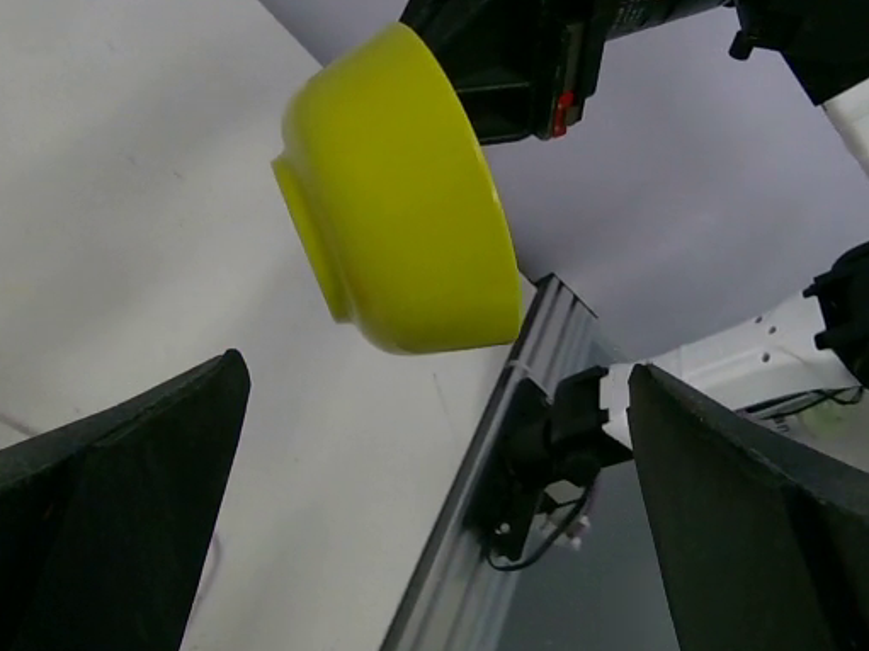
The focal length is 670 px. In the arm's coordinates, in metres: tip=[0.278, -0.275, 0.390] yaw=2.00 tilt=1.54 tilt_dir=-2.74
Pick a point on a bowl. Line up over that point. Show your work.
Bowl: pixel (383, 175)
Where the gripper would land: (56, 626)
Offset right in the image ≈ -0.015 m (measured in the arm's xy plane; from this camera angle, the point appears right of the landing spot)
Offset up in the image ≈ 0.062 m
Image right, in the arm's axes = (cos(yaw), sin(yaw)) = (cos(2.00), sin(2.00)) = (-0.416, 0.909)
Image up, in the arm's axes = (-sin(yaw), cos(yaw)) = (-0.909, -0.416)
Move = offset right × image right + offset up × image up = -0.015 × (-0.416, 0.909) + 0.062 × (-0.909, -0.416) = (-0.050, -0.039) m
Goal = tip + move = (0.278, -0.275) + (-0.050, -0.039) = (0.228, -0.314) m
Length of the move = √((-0.050)² + (-0.039)²) = 0.063 m
Lined up already (within 0.02 m)? 0.063 ≥ 0.02, so no
